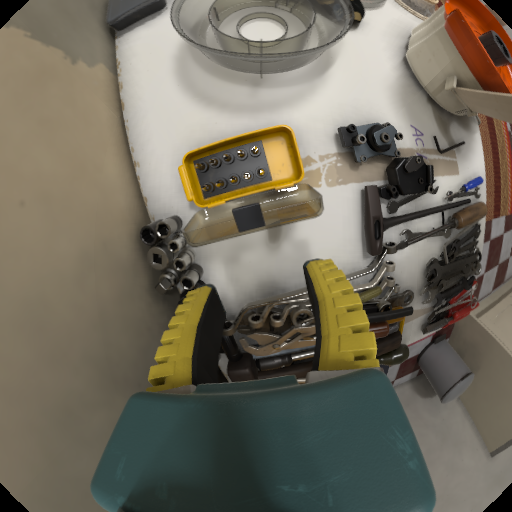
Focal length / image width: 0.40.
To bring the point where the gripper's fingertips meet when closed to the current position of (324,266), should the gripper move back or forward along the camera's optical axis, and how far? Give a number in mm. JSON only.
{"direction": "back", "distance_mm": 21}

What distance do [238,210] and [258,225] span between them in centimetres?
2.0

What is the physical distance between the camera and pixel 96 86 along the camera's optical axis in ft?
0.455

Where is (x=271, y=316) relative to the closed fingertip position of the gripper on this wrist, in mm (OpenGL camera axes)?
(17, -58, -139)

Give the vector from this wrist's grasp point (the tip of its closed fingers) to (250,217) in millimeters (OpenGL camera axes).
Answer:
(-8, 55, -17)

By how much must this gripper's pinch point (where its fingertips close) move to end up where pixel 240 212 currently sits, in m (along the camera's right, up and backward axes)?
(-0.016, 0.059, -0.015)

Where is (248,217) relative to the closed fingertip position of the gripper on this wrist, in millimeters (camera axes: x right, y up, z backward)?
(-10, 55, -17)

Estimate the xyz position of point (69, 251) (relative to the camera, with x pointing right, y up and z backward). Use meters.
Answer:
(-0.154, 0.004, -0.121)

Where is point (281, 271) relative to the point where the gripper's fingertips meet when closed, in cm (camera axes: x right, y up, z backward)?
(3.0, 0.5, -13.7)

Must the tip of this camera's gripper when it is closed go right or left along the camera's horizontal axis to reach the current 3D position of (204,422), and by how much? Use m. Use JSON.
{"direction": "left", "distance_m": 0.016}

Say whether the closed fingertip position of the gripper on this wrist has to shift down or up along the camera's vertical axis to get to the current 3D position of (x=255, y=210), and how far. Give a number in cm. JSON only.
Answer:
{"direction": "up", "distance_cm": 6.0}

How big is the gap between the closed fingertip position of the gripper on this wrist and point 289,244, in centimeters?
13.5

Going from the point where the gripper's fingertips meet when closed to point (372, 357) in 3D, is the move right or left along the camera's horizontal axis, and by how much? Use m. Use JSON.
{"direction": "right", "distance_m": 0.035}

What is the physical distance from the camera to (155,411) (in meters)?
0.040

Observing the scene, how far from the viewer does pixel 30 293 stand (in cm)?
7.7

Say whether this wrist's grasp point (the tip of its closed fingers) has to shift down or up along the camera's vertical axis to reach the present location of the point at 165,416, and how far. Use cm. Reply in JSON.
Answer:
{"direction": "down", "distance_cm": 1.6}

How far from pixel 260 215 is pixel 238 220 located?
17 mm

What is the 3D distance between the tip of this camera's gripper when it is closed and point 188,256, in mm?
145

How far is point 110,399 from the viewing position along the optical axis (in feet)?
0.376

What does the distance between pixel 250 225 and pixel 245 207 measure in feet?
0.049
